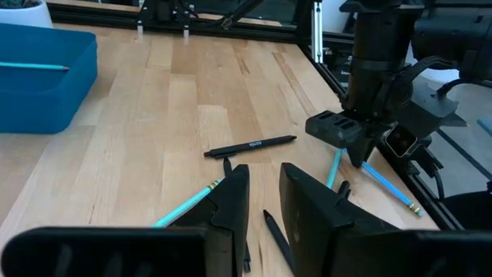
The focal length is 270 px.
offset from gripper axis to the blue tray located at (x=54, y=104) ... left 23 centimetres and down 2 centimetres
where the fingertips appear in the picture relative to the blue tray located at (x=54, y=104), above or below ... below
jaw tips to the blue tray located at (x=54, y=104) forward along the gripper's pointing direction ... 21 centimetres
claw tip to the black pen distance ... 26 centimetres
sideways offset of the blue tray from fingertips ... left 23 centimetres
